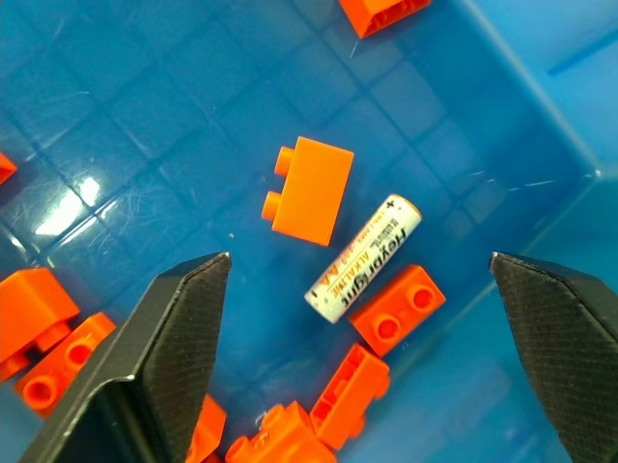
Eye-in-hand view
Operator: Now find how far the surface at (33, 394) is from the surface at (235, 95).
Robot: 125 millimetres
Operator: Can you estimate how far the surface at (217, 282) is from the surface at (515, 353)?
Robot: 97 millimetres
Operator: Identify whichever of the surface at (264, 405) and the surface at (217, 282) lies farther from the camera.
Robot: the surface at (264, 405)
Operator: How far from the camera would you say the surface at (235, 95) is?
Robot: 151 millimetres
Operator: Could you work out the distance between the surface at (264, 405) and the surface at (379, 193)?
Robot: 96 millimetres
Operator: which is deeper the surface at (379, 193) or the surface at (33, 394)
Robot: the surface at (379, 193)
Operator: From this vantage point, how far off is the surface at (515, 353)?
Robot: 121 millimetres
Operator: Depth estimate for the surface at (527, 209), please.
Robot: 162 millimetres
